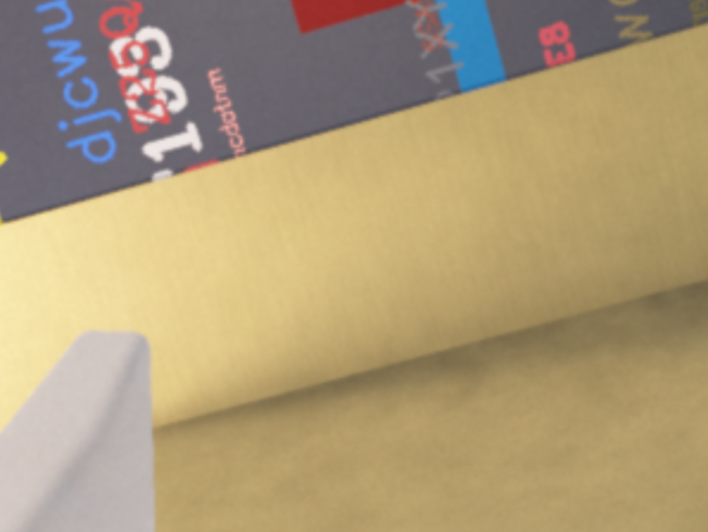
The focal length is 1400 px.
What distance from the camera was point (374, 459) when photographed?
3.341 ft

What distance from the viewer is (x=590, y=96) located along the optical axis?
112.8 centimetres

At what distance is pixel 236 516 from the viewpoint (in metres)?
0.994

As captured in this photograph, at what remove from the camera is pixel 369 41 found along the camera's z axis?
0.449 meters

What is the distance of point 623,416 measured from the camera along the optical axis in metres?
0.965
